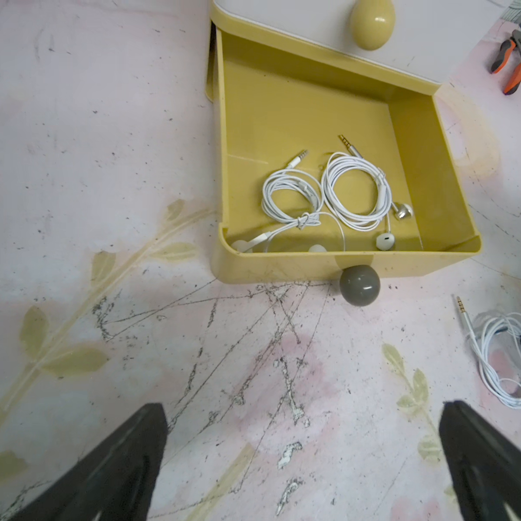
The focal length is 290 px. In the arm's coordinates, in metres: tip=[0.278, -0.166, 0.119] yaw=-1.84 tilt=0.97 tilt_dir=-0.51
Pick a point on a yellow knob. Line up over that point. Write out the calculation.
Yellow knob: pixel (371, 17)
Spot straight below the gripper: (249, 414)
Error right in the image ≈ 0.038 m
Error up in the image ≈ 0.205 m
Image right, in the arm's axes = (cos(yaw), sin(yaw)) = (cos(-1.84), sin(-1.84)) = (-0.266, -0.964)
Image up, in the arm's axes = (-sin(yaw), cos(yaw)) = (0.964, -0.266)
Move = error right × image right + error up × image up = 0.038 × (-0.266, -0.964) + 0.205 × (0.964, -0.266) = (0.188, -0.091) m
Goal = tip + move = (0.278, -0.166) + (0.188, -0.091) = (0.466, -0.257) m
Distance to move = √(0.188² + (-0.091)²) = 0.209 m
Lined up before moving (within 0.02 m)? 0.209 ≥ 0.02, so no
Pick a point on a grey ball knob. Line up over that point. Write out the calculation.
Grey ball knob: pixel (359, 277)
Spot straight below the gripper: (249, 414)
Error right in the image ≈ 0.061 m
Error up in the image ≈ 0.078 m
Image right, in the arm's axes = (cos(yaw), sin(yaw)) = (cos(-1.84), sin(-1.84)) = (-0.266, -0.964)
Image up, in the arm's axes = (-sin(yaw), cos(yaw)) = (0.964, -0.266)
Move = error right × image right + error up × image up = 0.061 × (-0.266, -0.964) + 0.078 × (0.964, -0.266) = (0.059, -0.080) m
Goal = tip + move = (0.278, -0.166) + (0.059, -0.080) = (0.337, -0.246) m
Distance to move = √(0.059² + (-0.080)²) = 0.099 m
Lined up before moving (within 0.02 m)? 0.099 ≥ 0.02, so no
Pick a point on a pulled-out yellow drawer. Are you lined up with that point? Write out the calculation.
Pulled-out yellow drawer: pixel (287, 100)
Spot straight below the gripper: (249, 414)
Error right in the image ≈ 0.013 m
Error up in the image ≈ 0.249 m
Image right, in the arm's axes = (cos(yaw), sin(yaw)) = (cos(-1.84), sin(-1.84)) = (-0.266, -0.964)
Image up, in the arm's axes = (-sin(yaw), cos(yaw)) = (0.964, -0.266)
Move = error right × image right + error up × image up = 0.013 × (-0.266, -0.964) + 0.249 × (0.964, -0.266) = (0.237, -0.079) m
Goal = tip + move = (0.278, -0.166) + (0.237, -0.079) = (0.515, -0.245) m
Distance to move = √(0.237² + (-0.079)²) = 0.250 m
Lined up (within 0.02 m)? 0.250 ≥ 0.02, so no
